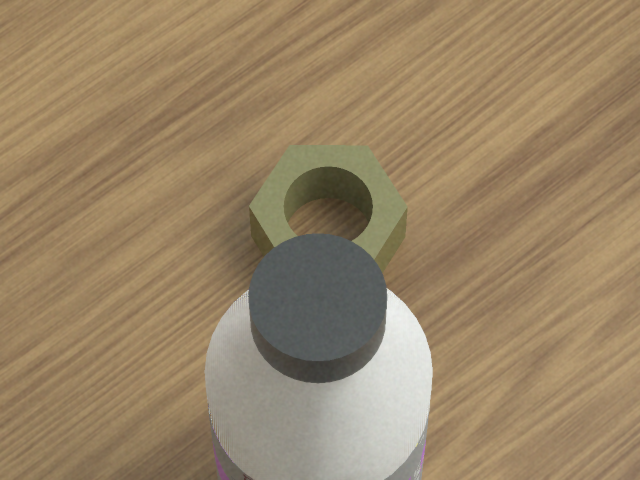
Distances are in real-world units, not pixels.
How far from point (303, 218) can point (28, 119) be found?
0.09m

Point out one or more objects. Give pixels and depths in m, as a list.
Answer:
- bottle [318, 371]: 0.487 m

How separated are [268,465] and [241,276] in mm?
137

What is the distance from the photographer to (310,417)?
50.4 cm

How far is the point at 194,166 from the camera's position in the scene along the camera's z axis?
66.2 centimetres

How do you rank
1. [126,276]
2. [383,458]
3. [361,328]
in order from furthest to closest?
[126,276] > [383,458] > [361,328]

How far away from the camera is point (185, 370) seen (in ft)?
2.08

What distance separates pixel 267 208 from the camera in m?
0.63

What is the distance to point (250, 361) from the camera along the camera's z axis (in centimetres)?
50.6

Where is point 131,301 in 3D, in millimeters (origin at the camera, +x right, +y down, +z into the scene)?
(-54, 17, 644)

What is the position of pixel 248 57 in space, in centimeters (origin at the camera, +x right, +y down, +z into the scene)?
(-2.1, -5.5, 67.7)

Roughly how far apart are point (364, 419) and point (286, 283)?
40 mm

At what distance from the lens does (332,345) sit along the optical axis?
0.48m

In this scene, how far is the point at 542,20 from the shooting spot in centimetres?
68.2

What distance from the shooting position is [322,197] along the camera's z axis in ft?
2.15

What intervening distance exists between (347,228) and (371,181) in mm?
22

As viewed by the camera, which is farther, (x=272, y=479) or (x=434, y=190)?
(x=434, y=190)

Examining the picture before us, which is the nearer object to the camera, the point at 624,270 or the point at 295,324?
the point at 295,324
